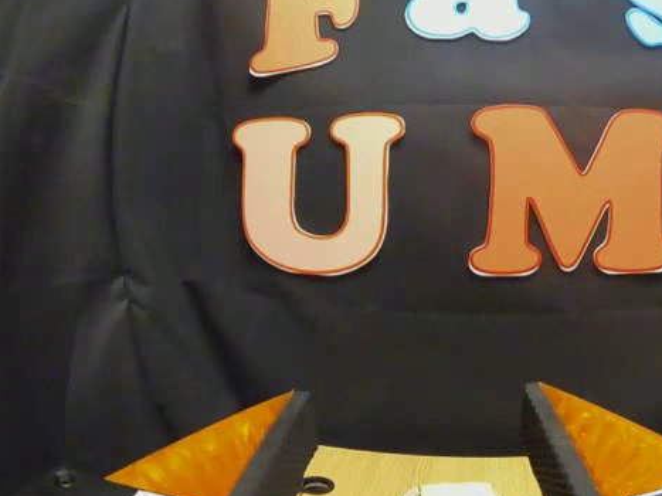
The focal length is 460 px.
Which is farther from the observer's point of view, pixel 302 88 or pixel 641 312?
pixel 302 88

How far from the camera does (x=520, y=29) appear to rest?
2.123ft

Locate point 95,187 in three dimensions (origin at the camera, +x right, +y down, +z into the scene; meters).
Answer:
(-0.507, -0.126, 0.866)

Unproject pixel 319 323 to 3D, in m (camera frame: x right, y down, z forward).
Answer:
(-0.022, 0.149, 0.773)

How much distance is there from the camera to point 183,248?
2.916 feet

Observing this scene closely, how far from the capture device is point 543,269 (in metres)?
0.650

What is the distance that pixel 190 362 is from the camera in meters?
0.898

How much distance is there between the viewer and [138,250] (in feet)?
2.964

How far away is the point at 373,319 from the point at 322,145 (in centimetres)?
34.5

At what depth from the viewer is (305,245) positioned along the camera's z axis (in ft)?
2.536

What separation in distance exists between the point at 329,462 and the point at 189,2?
108.5 centimetres

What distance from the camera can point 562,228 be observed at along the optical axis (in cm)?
63.3

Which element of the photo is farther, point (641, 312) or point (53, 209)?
point (53, 209)

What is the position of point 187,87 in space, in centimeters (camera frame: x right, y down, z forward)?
(-30.9, -36.2, 85.1)

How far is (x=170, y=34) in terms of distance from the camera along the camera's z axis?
0.859 metres

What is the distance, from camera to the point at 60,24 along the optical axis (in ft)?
2.366

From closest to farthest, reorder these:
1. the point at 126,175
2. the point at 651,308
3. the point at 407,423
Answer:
the point at 651,308
the point at 407,423
the point at 126,175

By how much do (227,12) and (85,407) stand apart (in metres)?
0.970

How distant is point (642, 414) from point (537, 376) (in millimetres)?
234

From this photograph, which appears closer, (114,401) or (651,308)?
(651,308)

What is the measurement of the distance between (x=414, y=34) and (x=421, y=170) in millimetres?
284

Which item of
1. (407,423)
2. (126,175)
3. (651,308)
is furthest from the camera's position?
(126,175)

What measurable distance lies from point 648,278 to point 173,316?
0.894 m
